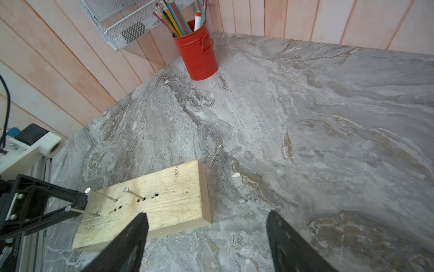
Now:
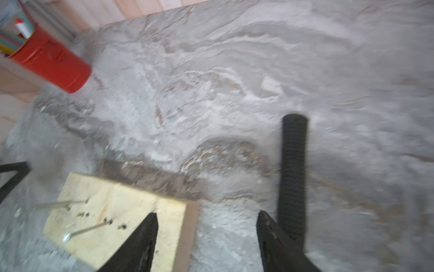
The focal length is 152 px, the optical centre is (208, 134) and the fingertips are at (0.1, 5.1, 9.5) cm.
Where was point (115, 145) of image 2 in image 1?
[229, 149]
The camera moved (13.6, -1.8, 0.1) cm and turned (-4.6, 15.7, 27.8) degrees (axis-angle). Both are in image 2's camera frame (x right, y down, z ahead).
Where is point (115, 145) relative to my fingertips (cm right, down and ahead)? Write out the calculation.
In image 1: (229, 149)
Lens distortion: small
With the camera's turn undone = (229, 149) rotated by (4.6, -15.7, -27.8) degrees = (190, 136)
Parallax in x = 190 - 115 = 75 px
Pixels from centre = 190 - 208 = -18 px
Depth = (focal length · move right - pixels from centre · move ahead) / parallax = (152 · 13.6 - (-18) · 0.1) / 75 = (2067.2 - (-1.8)) / 75 = 2069 / 75 = 27.6 cm
Right of the camera = (x - centre x) · depth / focal length = (115 - 208) · 27.6 / 152 = -16.9 cm
Down from the camera = (y - centre y) · depth / focal length = (145 - 134) · 27.6 / 152 = 2.0 cm
Offset = (right, down, depth) - fingertips = (-16.9, 2.0, 27.6) - (0.1, 5.1, 9.5) = (-17.0, -3.1, 18.1) cm
Would the fingertips close on that exact spot? no
